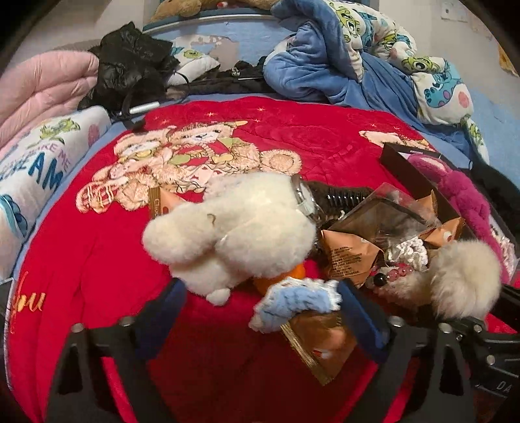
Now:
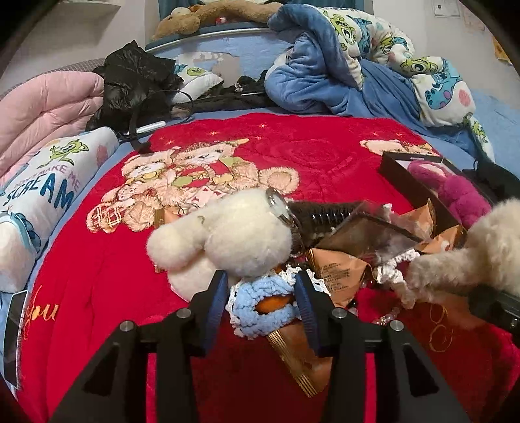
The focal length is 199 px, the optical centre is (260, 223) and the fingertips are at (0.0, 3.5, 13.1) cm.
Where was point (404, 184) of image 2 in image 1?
[405, 175]
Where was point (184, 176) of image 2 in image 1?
[181, 154]
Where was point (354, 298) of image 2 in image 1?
[364, 283]
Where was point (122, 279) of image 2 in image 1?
[115, 264]
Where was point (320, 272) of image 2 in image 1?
[331, 255]
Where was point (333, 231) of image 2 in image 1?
[347, 214]
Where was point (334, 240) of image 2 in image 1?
[348, 223]
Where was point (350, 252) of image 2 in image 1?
[362, 234]
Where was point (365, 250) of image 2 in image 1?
[376, 233]
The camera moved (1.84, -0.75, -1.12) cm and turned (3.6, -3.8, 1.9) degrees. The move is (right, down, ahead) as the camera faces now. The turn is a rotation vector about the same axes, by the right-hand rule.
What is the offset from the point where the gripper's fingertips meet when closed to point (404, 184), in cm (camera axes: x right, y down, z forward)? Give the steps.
Same point in image 1: (405, 175)
Lens distortion: too large to triangulate
Depth ~ 24.7 cm
Right of the camera ~ 22.4 cm
Down from the camera ~ -6.0 cm
Offset = (right, down, depth) - fingertips = (22.4, -6.0, 24.7) - (0.0, 3.5, 13.1) = (22.4, -9.5, 11.6) cm
Between the fingers? no
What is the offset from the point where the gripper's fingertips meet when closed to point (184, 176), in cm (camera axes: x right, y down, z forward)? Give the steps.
Same point in image 1: (181, 154)
Lens distortion: too large to triangulate
Depth ~ 30.9 cm
Right of the camera ~ -12.7 cm
Down from the camera ~ -7.8 cm
Offset = (right, down, depth) - fingertips = (-12.7, -7.8, 30.9) - (0.0, 3.5, 13.1) = (-12.7, -11.3, 17.8) cm
Between the fingers? no
